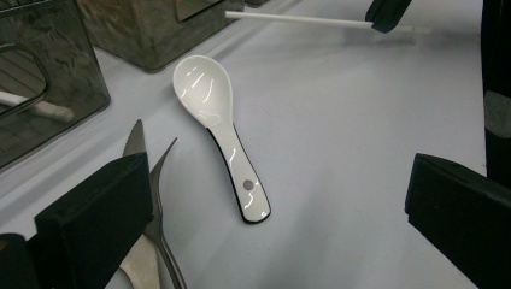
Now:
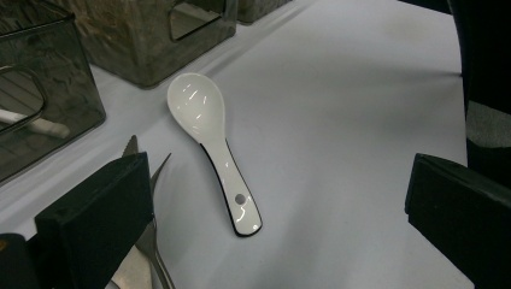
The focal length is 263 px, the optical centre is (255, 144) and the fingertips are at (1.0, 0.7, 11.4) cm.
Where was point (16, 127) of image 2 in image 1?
[18, 109]
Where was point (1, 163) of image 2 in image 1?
[6, 146]
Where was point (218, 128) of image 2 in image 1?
[226, 112]
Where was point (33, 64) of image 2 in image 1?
[33, 43]
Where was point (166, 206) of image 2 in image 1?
[172, 192]
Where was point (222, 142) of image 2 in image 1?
[229, 127]
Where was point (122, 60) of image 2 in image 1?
[126, 43]
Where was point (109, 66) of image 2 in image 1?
[113, 49]
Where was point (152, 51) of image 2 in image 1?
[157, 33]
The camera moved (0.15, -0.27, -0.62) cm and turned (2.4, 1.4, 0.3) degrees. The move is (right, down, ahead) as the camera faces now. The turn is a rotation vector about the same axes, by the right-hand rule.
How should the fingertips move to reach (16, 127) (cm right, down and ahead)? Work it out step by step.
In image 1: (18, 109)
Lens distortion: small
Without the rotation = (18, 109) rotated by (-2.4, -1.4, -0.3) degrees = (7, 121)
Disparity in x = 7 - 16 = -9 px, too small to triangulate
Depth by eye ≈ 14.6 cm
Right of the camera ≈ -13.5 cm
Down from the camera ≈ -1.0 cm
From the fingertips = (right, down, depth) - fingertips = (-13.5, -1.0, 14.6) - (1.0, 0.7, 11.4) = (-14.5, -1.7, 3.2) cm
Would closing now pinch that exact spot? no
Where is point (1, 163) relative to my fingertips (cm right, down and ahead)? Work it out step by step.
In image 1: (6, 146)
Lens distortion: small
Without the rotation = (6, 146) rotated by (-2.4, -1.4, -0.3) degrees = (-7, 159)
Disparity in x = -7 - 1 = -8 px, too small to triangulate
Depth by eye ≈ 14.9 cm
Right of the camera = (x - centre x) * depth / focal length = (1 - 255) * 14.9 / 263 = -14.4 cm
Down from the camera = (y - centre y) * depth / focal length = (163 - 144) * 14.9 / 263 = 1.1 cm
From the fingertips = (right, down, depth) - fingertips = (-14.4, 1.1, 14.9) - (1.0, 0.7, 11.4) = (-15.4, 0.4, 3.5) cm
Would closing now pinch that exact spot? no
